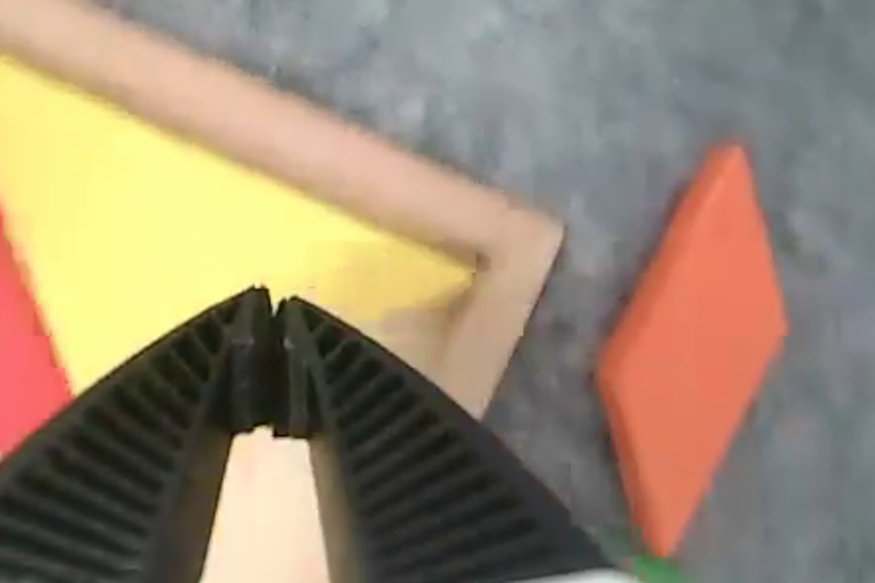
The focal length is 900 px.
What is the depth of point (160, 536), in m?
0.08
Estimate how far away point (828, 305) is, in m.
0.17
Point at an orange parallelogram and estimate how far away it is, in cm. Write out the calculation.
Location: (692, 344)
Edges: (621, 311), (760, 381)
Size in the image = √((760 - 621)² + (381 - 311)²) = 156 px
True size ≈ 2.6 cm
Depth = focal length × true size / size in the image = 900 × 2.6 / 156 = 15.0 cm
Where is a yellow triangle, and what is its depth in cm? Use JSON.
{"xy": [180, 240], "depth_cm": 15.3}
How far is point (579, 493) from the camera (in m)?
0.17
